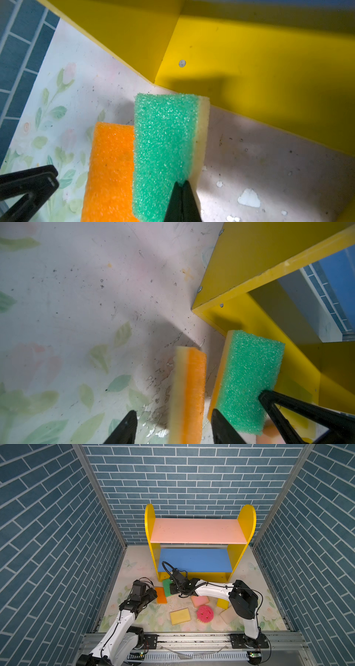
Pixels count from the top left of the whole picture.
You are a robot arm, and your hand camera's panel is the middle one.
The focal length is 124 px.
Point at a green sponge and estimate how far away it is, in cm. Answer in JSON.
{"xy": [249, 375], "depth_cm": 13.7}
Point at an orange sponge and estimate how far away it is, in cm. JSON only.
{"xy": [189, 395], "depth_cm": 14.2}
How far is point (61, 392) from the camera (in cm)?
12.4
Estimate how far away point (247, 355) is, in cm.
13.7
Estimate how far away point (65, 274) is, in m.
0.132
